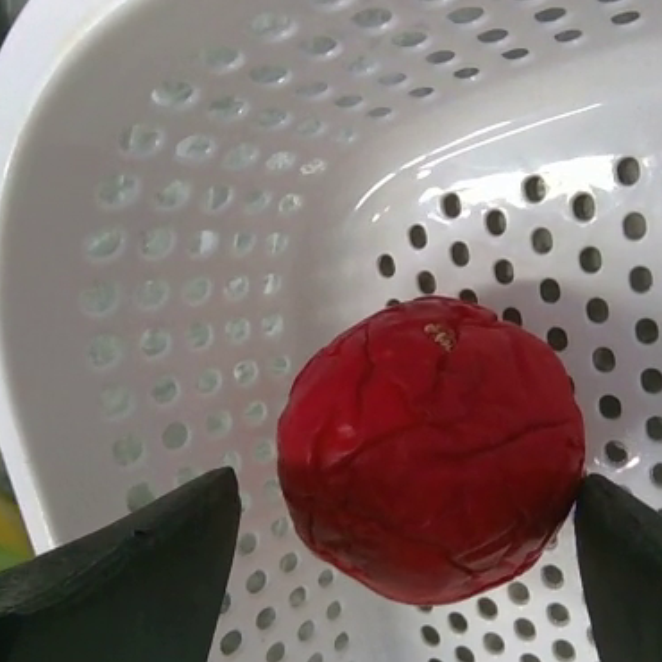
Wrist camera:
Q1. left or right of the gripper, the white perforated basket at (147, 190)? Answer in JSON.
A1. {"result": "left"}

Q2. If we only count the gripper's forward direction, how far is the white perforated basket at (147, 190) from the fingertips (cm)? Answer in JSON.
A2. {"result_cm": 3.8}

